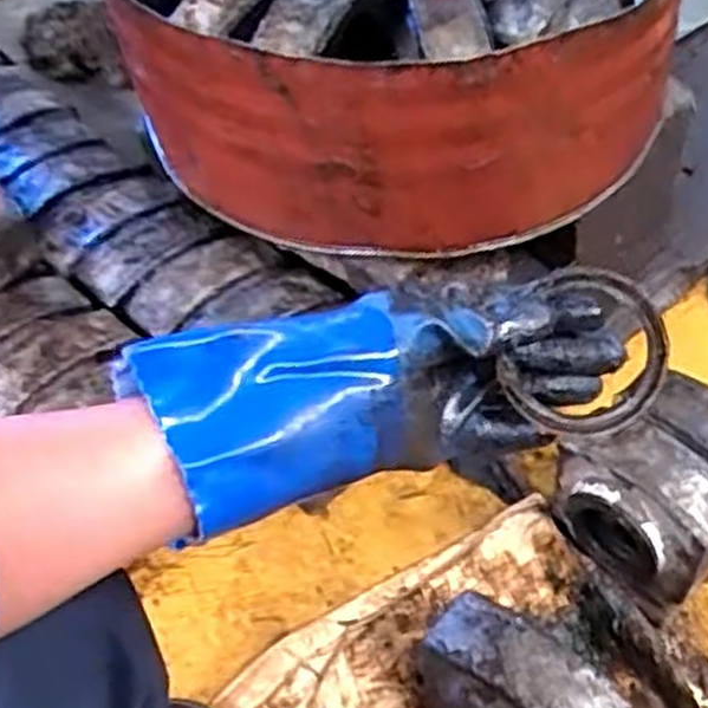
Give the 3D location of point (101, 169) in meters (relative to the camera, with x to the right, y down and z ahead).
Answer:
(-0.275, -0.200, 1.127)

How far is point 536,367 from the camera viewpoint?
478mm

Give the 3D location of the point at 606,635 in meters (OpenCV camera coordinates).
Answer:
(0.218, 0.243, 0.759)

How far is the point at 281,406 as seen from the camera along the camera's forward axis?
16.27 inches

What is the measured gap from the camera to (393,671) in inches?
31.08

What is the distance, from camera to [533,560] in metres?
0.82

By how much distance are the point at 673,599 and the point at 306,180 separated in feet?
1.61

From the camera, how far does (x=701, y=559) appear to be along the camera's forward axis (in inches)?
27.22

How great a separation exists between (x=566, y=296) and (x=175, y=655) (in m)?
0.58

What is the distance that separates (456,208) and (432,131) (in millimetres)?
84

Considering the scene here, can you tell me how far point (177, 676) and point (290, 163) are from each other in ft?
1.53

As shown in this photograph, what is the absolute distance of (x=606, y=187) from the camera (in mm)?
887

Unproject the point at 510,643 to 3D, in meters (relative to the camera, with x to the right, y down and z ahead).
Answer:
(0.110, 0.206, 0.631)

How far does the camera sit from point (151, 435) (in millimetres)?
394

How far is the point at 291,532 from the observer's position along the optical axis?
3.047 feet

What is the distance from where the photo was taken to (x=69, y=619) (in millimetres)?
411

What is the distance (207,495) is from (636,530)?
44.9 cm
